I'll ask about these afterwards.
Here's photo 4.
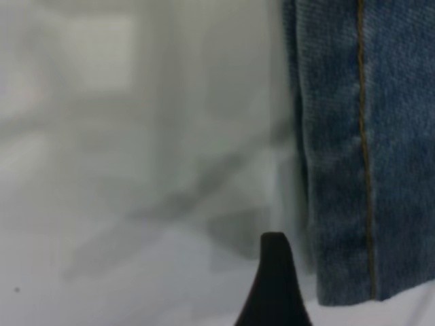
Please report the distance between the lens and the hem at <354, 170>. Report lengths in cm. 14.1 cm
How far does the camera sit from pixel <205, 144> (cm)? 14.3 cm
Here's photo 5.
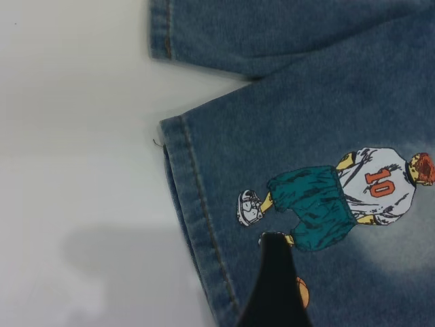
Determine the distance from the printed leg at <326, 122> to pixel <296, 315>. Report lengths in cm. 24.2 cm
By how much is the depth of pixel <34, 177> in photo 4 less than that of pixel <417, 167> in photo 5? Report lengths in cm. 17.5 cm
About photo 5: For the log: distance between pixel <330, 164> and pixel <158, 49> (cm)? 15.2 cm
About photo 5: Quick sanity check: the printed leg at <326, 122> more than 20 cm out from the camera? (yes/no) yes
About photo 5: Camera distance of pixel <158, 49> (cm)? 30.6 cm
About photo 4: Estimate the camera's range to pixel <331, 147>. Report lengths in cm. 13.8 cm
